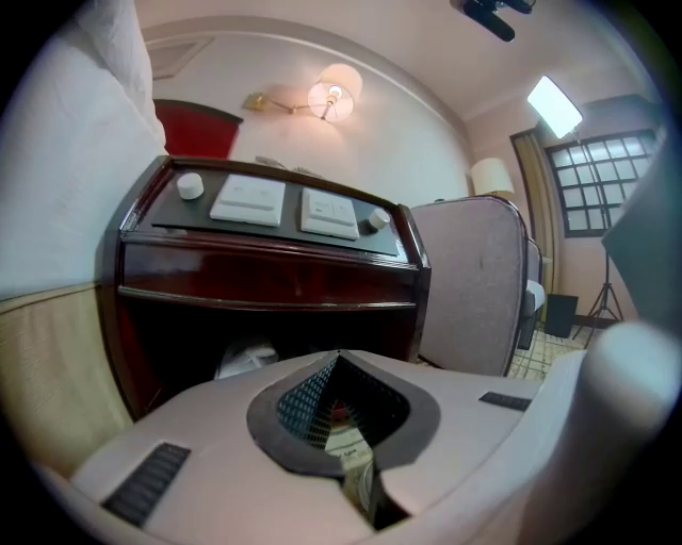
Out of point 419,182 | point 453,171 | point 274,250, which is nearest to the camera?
point 274,250

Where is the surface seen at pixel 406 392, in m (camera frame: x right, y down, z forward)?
(0.028, 0.050, 0.053)

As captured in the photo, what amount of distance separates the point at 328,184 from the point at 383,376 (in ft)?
0.933

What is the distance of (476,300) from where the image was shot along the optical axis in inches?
16.44

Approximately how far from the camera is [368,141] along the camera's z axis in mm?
835

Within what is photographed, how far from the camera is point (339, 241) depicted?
225mm

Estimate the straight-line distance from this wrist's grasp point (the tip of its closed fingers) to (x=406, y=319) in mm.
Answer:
211

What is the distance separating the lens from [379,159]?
0.871 m

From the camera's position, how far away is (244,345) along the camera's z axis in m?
0.254

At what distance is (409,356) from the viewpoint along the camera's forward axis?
0.264 meters

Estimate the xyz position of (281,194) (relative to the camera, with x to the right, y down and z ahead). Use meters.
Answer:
(-0.080, -0.109, 0.217)

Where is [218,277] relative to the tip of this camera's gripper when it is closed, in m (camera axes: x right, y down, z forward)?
(-0.138, -0.044, 0.046)

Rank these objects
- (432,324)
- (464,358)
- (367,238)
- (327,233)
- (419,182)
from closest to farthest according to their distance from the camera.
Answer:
(327,233) < (367,238) < (464,358) < (432,324) < (419,182)

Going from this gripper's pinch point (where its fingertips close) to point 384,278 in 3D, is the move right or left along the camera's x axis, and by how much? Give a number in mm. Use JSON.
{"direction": "right", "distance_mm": 64}

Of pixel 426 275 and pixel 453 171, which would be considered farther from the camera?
pixel 453 171

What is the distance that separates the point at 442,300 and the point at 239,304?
2.120 feet

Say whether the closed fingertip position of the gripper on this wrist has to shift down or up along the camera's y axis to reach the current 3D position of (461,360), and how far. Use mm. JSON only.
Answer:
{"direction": "down", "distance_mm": 262}

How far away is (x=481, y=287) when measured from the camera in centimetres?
40.8

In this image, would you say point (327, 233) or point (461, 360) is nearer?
point (327, 233)

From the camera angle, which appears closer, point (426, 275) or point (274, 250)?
point (274, 250)

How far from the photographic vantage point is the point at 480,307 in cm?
40.5

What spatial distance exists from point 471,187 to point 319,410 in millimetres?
2307

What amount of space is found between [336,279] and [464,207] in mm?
581

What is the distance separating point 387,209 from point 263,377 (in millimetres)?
342

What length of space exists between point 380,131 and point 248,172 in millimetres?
1117

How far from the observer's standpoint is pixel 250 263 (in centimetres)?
16.9

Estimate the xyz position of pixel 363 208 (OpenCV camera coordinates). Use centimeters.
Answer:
(5.0, -11.3, 28.6)
